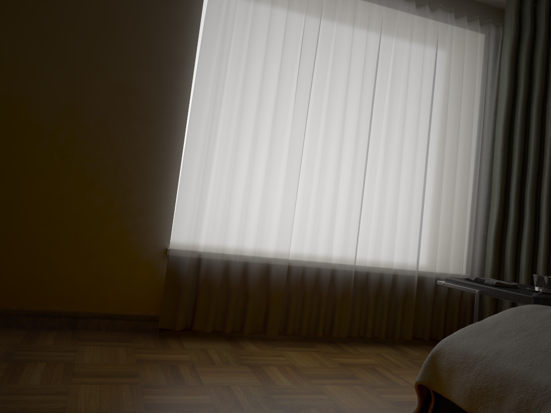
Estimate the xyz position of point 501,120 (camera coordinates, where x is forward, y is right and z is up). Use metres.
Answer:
(3.45, 1.58, 0.60)

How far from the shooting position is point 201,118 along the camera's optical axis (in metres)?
2.88

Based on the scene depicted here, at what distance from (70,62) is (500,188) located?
284 cm

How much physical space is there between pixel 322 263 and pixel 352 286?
0.80 feet

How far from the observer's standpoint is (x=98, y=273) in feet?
9.22

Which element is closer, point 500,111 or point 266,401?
point 266,401

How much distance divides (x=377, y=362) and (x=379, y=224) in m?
0.85

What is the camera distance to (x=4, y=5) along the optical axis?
261 centimetres

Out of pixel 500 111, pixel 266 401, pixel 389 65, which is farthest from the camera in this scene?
pixel 500 111

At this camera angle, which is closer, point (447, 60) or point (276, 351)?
point (276, 351)

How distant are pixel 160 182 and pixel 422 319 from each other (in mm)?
1926

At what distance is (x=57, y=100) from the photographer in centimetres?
271

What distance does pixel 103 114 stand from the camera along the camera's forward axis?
2.79 metres

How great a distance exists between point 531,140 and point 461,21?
0.97 m

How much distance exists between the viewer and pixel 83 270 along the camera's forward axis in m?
2.78

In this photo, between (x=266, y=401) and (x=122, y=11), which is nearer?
(x=266, y=401)

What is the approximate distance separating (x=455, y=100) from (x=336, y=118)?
0.94m

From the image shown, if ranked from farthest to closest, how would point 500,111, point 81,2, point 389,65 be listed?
1. point 500,111
2. point 389,65
3. point 81,2

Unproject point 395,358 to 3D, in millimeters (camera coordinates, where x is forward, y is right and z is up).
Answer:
(2979, 695, -874)

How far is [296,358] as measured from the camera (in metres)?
2.75

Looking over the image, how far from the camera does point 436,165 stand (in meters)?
3.41

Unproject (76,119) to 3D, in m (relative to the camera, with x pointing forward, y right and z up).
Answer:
(2.74, -1.09, 0.48)

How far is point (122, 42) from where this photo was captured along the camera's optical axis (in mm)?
2806
